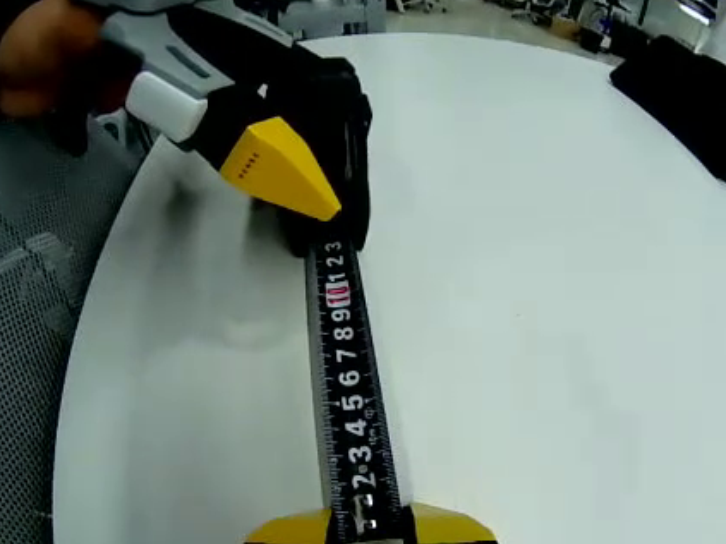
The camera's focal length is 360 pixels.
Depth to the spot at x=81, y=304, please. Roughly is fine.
Maybe 195 mm.
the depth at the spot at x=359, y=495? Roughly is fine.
It's 106 mm away.
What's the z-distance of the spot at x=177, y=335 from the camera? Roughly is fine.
Roughly 162 mm.
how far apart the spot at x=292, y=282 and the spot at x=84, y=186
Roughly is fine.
They're about 197 mm apart.
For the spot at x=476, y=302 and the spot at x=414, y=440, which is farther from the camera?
It would be the spot at x=476, y=302.
